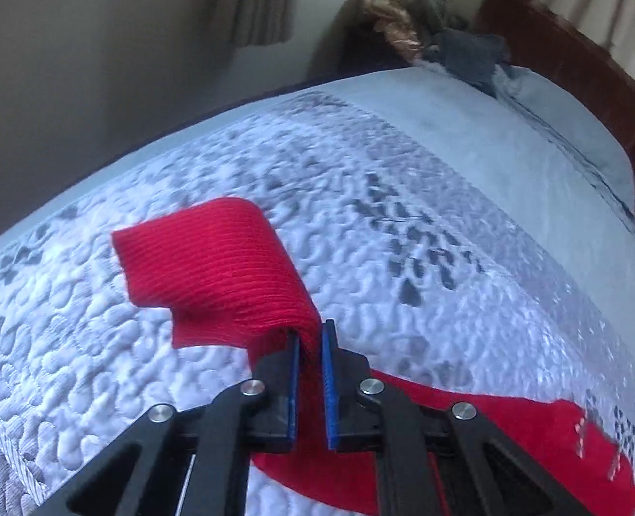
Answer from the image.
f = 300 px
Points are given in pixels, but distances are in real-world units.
Measured point to point, the spot at pixel <474, 336> and the spot at pixel <55, 210> are forty-five centimetres apart.
Depth comparison of the spot at pixel <474, 336> and the spot at pixel <472, 29>: the farther is the spot at pixel <472, 29>.
The distance from the camera to the spot at pixel <461, 379> is twenty-four centimetres.
From where the picture was taken, the spot at pixel <55, 210> is about twenty-one centimetres away.
Between the spot at pixel <528, 310> and the spot at pixel <297, 495>, the one closer to the camera is the spot at pixel <297, 495>.
